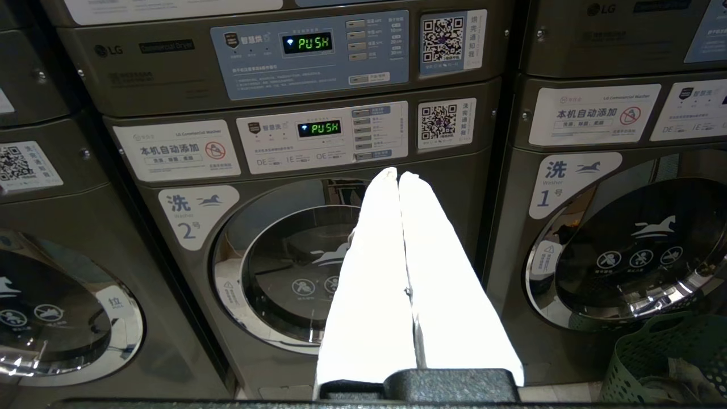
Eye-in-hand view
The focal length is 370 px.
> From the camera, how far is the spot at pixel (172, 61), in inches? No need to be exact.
21in.
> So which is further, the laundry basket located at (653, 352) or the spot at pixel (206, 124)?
The laundry basket located at (653, 352).
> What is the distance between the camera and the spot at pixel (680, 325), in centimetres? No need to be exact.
101cm.
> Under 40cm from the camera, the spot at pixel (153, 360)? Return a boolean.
False
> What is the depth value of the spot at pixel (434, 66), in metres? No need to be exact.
0.59m.
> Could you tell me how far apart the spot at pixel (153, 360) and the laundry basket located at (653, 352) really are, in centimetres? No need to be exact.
139cm.
